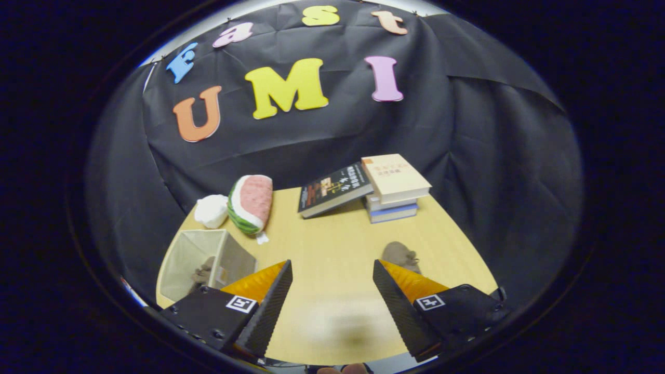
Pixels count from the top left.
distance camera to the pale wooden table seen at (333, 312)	10.5 inches
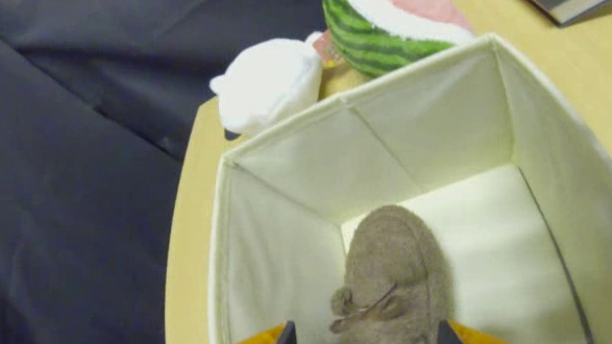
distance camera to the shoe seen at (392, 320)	8.5 inches
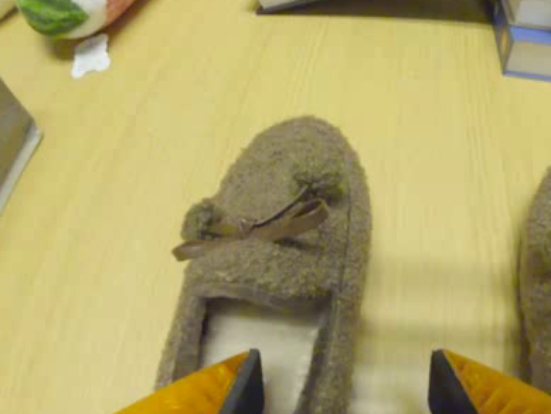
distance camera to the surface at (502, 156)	10.6 inches
